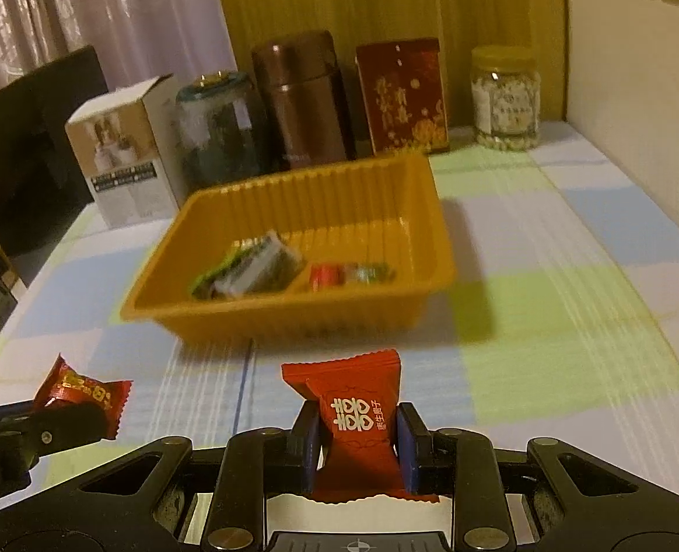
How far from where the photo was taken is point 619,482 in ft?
0.205

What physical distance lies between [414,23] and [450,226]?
1.081 ft

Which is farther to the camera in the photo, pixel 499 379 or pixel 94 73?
pixel 94 73

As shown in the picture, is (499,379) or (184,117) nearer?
(499,379)

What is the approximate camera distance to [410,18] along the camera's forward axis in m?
0.546

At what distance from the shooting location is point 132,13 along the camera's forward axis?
3.883ft

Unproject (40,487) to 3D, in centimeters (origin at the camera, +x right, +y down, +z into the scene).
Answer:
(-26.1, 17.4, 27.6)

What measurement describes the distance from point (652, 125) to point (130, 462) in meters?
0.574

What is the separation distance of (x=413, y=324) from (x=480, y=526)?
0.963 feet

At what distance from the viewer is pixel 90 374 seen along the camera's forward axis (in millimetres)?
375

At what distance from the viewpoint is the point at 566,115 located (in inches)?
24.82

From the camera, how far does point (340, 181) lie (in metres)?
0.462

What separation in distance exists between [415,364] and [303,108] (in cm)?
37.0

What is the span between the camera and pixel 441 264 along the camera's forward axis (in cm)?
30.7

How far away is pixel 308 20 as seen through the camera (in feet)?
1.800

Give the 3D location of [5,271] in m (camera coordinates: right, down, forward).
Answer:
(-0.816, -0.029, 0.835)

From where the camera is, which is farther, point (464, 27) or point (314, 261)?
point (464, 27)

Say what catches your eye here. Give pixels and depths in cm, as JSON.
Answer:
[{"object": "red foil snack packet", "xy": [356, 418], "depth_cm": 12.8}]
